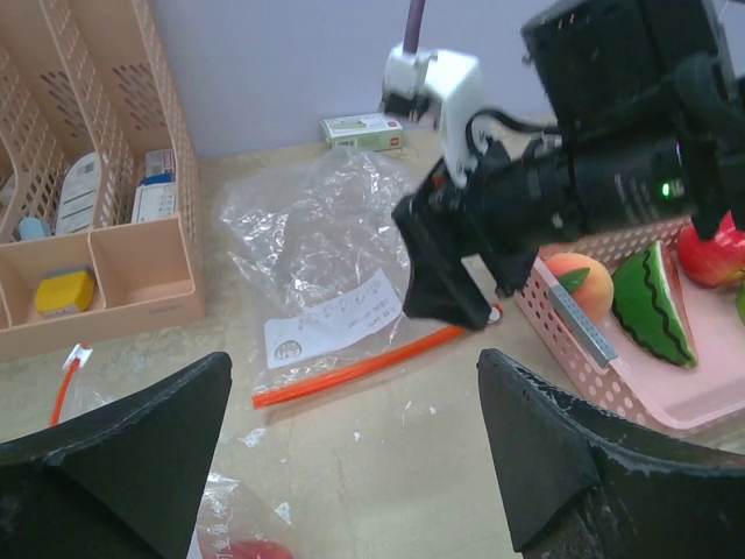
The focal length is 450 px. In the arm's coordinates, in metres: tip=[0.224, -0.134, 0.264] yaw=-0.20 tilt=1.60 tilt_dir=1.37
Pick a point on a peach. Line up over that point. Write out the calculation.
Peach: at (594, 296)
Where the gripper would land: (359, 556)
Error right in the image ≈ 0.211 m
Error up in the image ≈ 0.191 m
Image right, in the arm's axes = (cos(yaw), sin(yaw)) = (cos(-0.20), sin(-0.20)) = (0.980, -0.199)
Image up, in the arm's axes = (-sin(yaw), cos(yaw)) = (0.199, 0.980)
Move = error right · image right + error up · image up = 0.211 · (0.980, -0.199) + 0.191 · (0.199, 0.980) = (0.245, 0.145) m
New position = tip + move = (0.224, -0.134) + (0.245, 0.145) = (0.469, 0.011) m
Length of the move = √(0.245² + 0.145²) = 0.285 m
Lined up before moving (within 0.02 m)? 0.285 ≥ 0.02, so no
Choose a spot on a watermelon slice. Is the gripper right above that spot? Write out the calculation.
Watermelon slice: at (647, 309)
Where the gripper would land: (359, 556)
Error right in the image ≈ 0.277 m
Error up in the image ≈ 0.198 m
Image right, in the arm's axes = (cos(yaw), sin(yaw)) = (cos(-0.20), sin(-0.20)) = (0.980, -0.199)
Image up, in the arm's axes = (-sin(yaw), cos(yaw)) = (0.199, 0.980)
Move = error right · image right + error up · image up = 0.277 · (0.980, -0.199) + 0.198 · (0.199, 0.980) = (0.311, 0.139) m
New position = tip + move = (0.224, -0.134) + (0.311, 0.139) = (0.535, 0.005) m
Length of the move = √(0.311² + 0.139²) = 0.341 m
Lined up (within 0.02 m)? 0.341 ≥ 0.02, so no
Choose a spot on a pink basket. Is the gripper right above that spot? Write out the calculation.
Pink basket: at (673, 401)
Where the gripper would land: (359, 556)
Error right in the image ≈ 0.287 m
Error up in the image ≈ 0.121 m
Image right, in the arm's axes = (cos(yaw), sin(yaw)) = (cos(-0.20), sin(-0.20)) = (0.980, -0.199)
Image up, in the arm's axes = (-sin(yaw), cos(yaw)) = (0.199, 0.980)
Move = error right · image right + error up · image up = 0.287 · (0.980, -0.199) + 0.121 · (0.199, 0.980) = (0.305, 0.061) m
New position = tip + move = (0.224, -0.134) + (0.305, 0.061) = (0.529, -0.073) m
Length of the move = √(0.305² + 0.061²) = 0.311 m
Lined up (within 0.02 m)? 0.311 ≥ 0.02, so no
